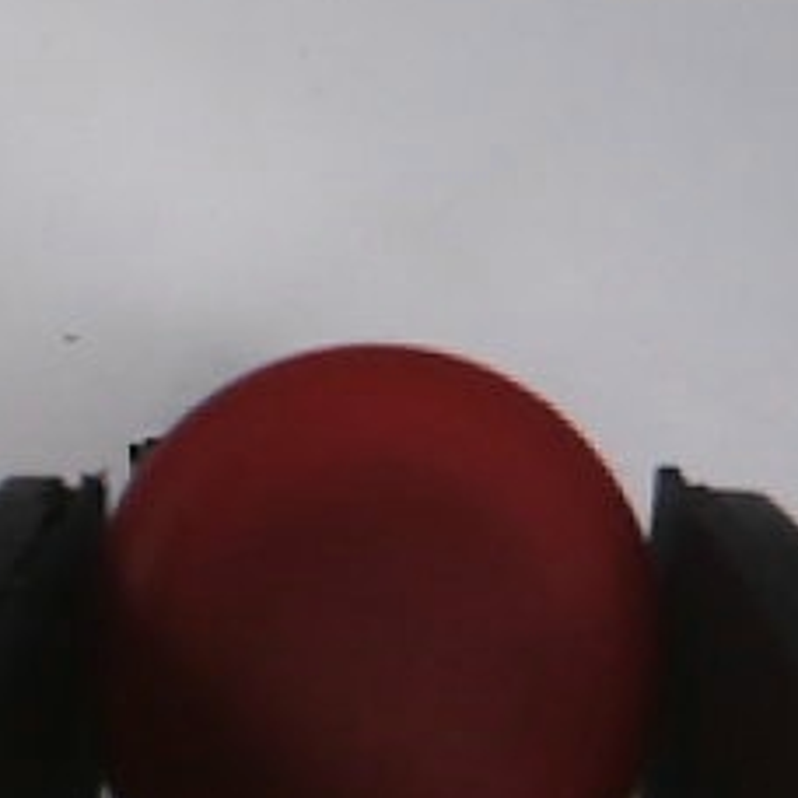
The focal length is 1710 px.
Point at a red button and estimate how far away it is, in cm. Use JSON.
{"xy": [383, 607], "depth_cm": 11.1}
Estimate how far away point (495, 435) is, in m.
0.117
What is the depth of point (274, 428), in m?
0.116
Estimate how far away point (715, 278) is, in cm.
20.1
